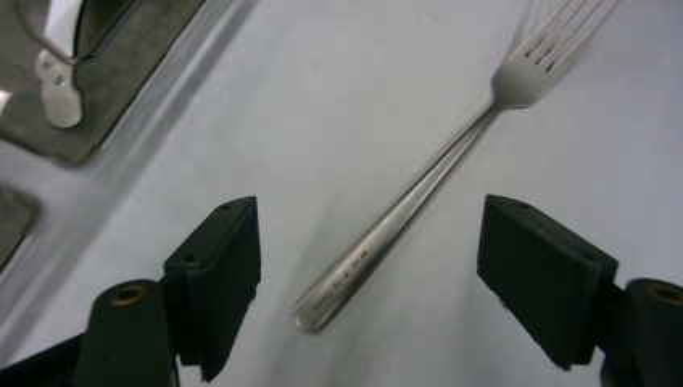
depth check: the spot at (532, 289) beyond the spot at (292, 295)?
Answer: No
depth check: the spot at (543, 147) beyond the spot at (58, 318)?
Answer: Yes
depth check: the spot at (521, 273) beyond the spot at (281, 370)?
Answer: No
